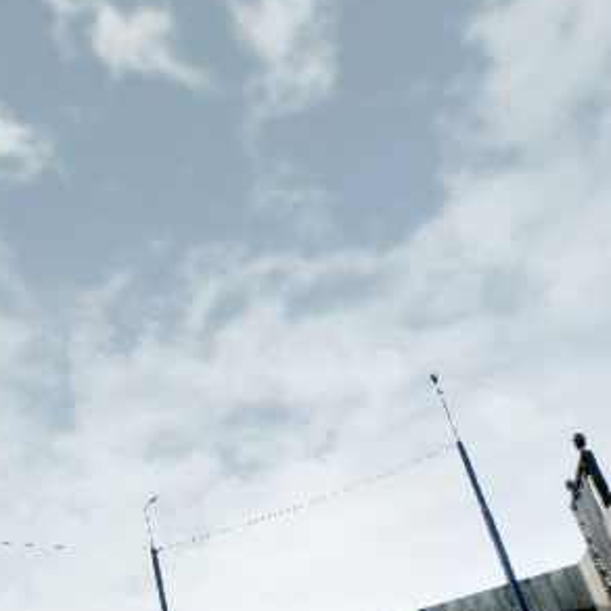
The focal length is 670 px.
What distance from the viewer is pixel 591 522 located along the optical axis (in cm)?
2869

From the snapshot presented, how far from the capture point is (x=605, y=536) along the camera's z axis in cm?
2478

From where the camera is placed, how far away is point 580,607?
4218cm

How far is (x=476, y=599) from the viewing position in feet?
145

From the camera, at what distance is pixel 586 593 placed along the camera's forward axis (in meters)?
42.4

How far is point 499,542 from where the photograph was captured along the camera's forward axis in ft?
74.9

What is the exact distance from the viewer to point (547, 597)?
43.0 m
